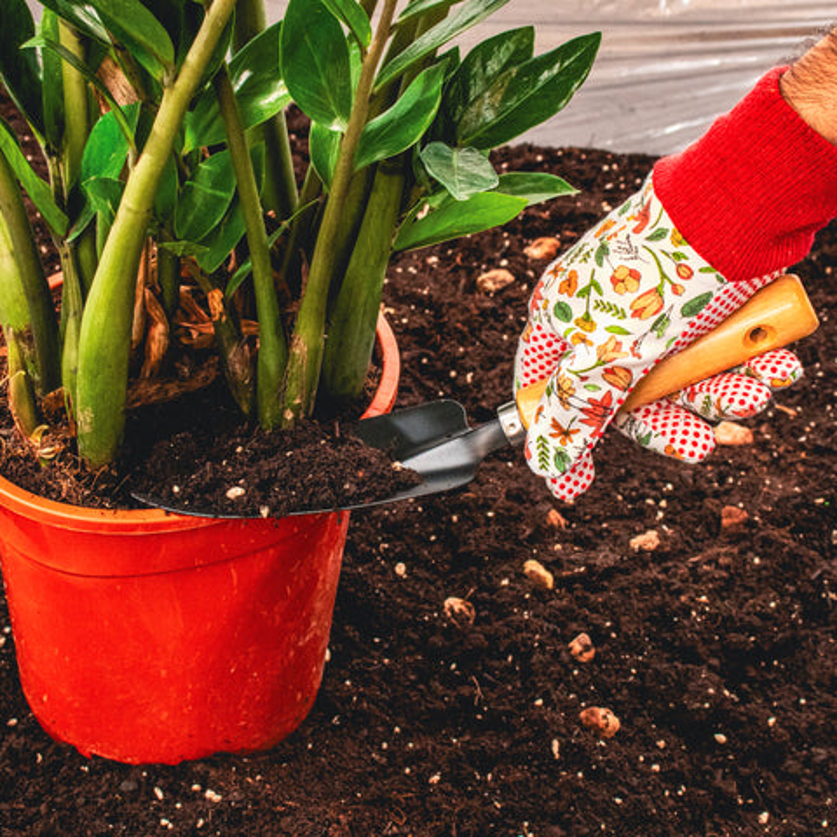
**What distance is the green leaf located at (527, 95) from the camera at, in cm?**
roughly 56.8 centimeters

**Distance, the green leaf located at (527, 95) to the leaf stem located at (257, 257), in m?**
roughly 0.127 meters

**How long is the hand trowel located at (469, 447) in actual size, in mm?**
roughly 314 millimeters

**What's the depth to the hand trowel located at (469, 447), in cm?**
roughly 66.1 centimeters

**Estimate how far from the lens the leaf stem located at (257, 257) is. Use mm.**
roughly 581 millimeters

